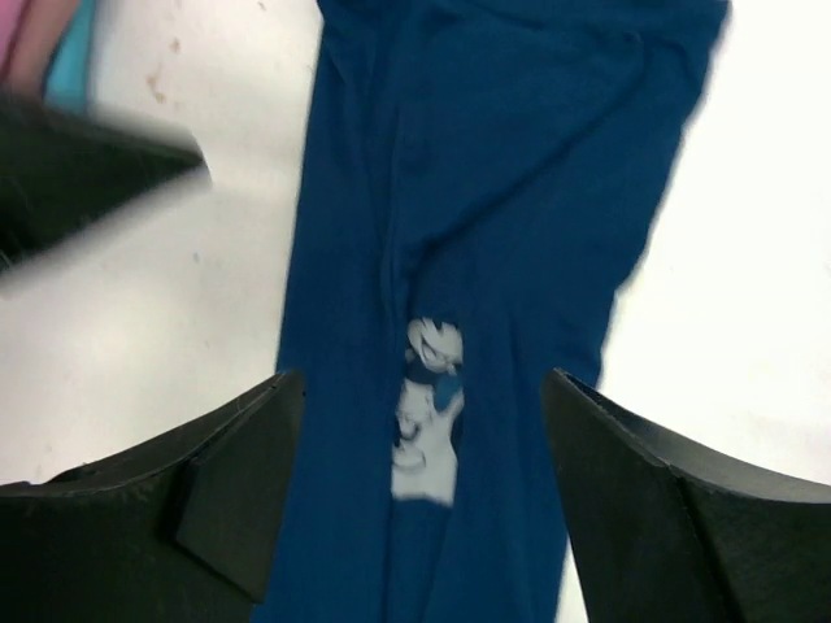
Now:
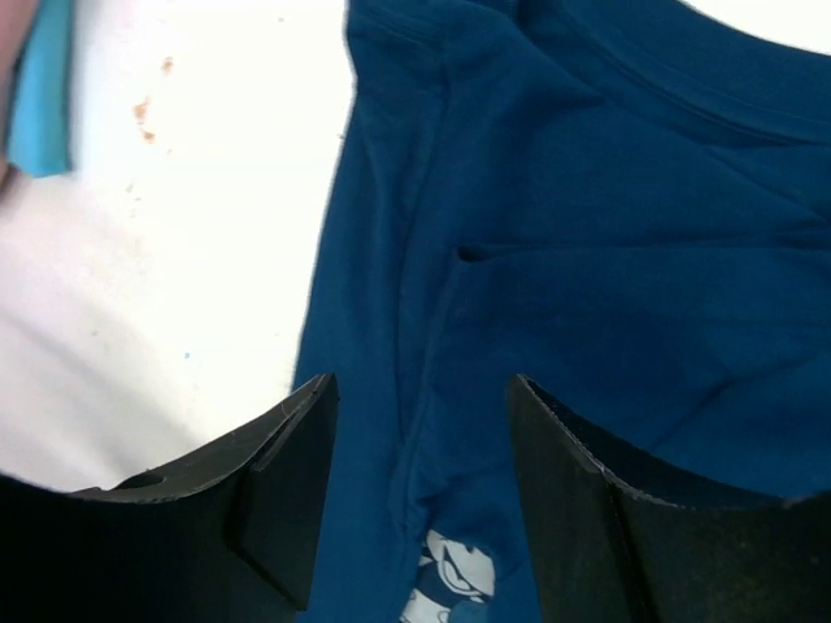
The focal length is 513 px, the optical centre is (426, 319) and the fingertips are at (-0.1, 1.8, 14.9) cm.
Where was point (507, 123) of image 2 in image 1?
[417, 33]
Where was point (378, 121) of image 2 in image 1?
[339, 46]
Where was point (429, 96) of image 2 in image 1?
[368, 27]
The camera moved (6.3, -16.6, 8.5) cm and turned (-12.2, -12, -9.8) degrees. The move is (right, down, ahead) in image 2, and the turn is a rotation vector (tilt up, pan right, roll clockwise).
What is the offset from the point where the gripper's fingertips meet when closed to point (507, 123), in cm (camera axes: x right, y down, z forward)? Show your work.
In image 1: (417, 33)
Lens distortion: small
Corrected for the turn = (417, 33) rotated by (12.2, 12, 9.8) degrees = (603, -131)
Shift in y = -131 − 123 = -254 px
Pixels from centre = -131 − 319 = -450 px
Depth = (focal length × move down − pixels from centre × move ahead) / shift = (513 × (-16.6) − (-450) × 8.5) / (-254) = (-8515.8 − (-3825)) / (-254) = -4690.8 / (-254) = 18.5 cm
Right of the camera = (x − centre x) × depth / focal length = (507 − 426) × 18.5 / 513 = 2.9 cm
Down from the camera = (y − centre y) × depth / focal length = (123 − 319) × 18.5 / 513 = -7.1 cm
From the fingertips = (right, down, depth) − fingertips = (2.9, -7.1, 18.5) − (-0.1, 1.8, 14.9) = (3.0, -8.9, 3.6) cm
Would closing now pinch that exact spot? no
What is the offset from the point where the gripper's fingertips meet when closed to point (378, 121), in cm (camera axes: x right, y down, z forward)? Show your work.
In image 1: (339, 46)
Lens distortion: small
Corrected for the turn = (339, 46) rotated by (12.2, 12, 9.8) degrees = (507, -116)
Shift in y = -116 − 121 = -237 px
Pixels from centre = -116 − 319 = -435 px
Depth = (focal length × move down − pixels from centre × move ahead) / shift = (513 × (-16.6) − (-435) × 8.5) / (-237) = (-8515.8 − (-3697.5)) / (-237) = -4818.3 / (-237) = 20.3 cm
Right of the camera = (x − centre x) × depth / focal length = (378 − 426) × 20.3 / 513 = -1.9 cm
Down from the camera = (y − centre y) × depth / focal length = (121 − 319) × 20.3 / 513 = -7.8 cm
From the fingertips = (right, down, depth) − fingertips = (-1.9, -7.8, 20.3) − (-0.1, 1.8, 14.9) = (-1.8, -9.6, 5.4) cm
Would closing now pinch that exact spot? no
